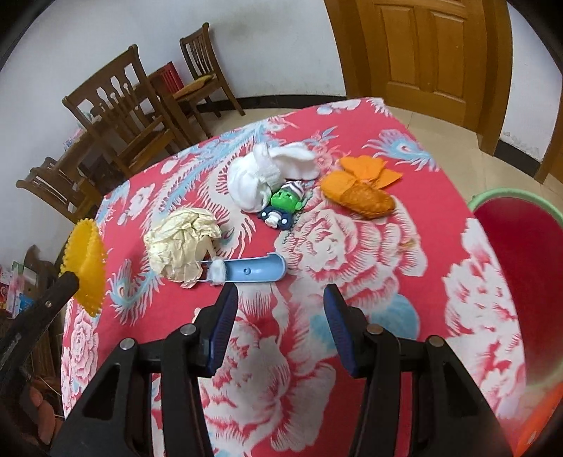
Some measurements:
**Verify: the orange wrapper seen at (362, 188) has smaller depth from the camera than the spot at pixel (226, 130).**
yes

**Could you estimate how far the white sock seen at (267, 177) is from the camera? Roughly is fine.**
approximately 18 centimeters

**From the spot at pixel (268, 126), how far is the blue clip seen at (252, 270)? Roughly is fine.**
approximately 23 centimeters

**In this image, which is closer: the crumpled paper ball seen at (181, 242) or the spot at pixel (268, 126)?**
the crumpled paper ball seen at (181, 242)

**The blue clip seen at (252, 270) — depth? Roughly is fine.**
approximately 16 centimeters

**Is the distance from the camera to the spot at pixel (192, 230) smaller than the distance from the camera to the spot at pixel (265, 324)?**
no

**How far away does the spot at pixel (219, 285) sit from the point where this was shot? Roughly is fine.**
approximately 17 centimeters

